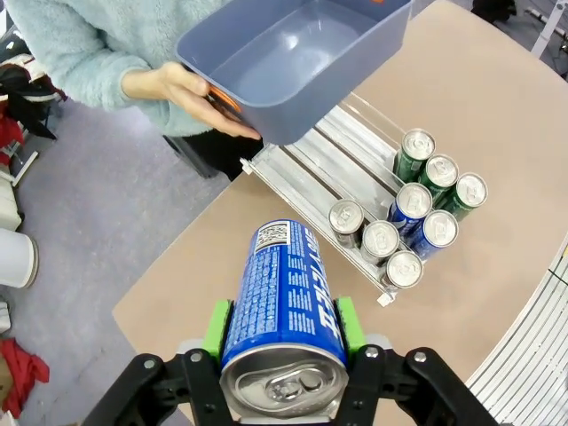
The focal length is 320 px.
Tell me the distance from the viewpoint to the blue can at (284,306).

It's 11.7 cm away.

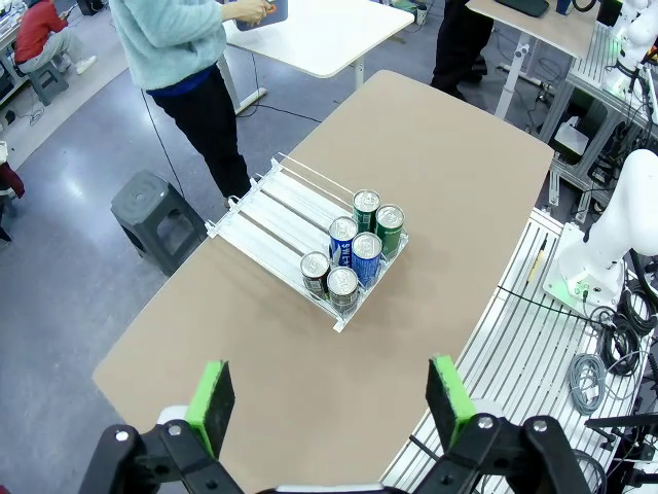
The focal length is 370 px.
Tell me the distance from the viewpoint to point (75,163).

It's 223.2 cm away.

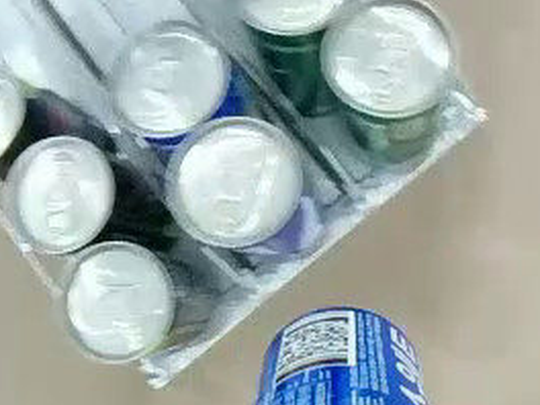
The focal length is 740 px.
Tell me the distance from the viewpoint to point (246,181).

It's 28.8 cm away.

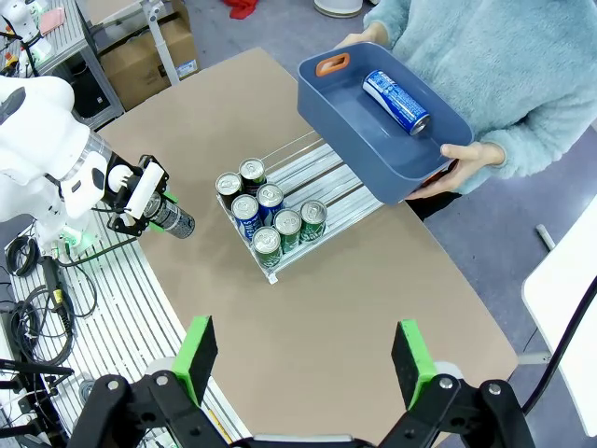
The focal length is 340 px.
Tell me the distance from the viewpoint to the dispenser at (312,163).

It's 82.1 cm away.

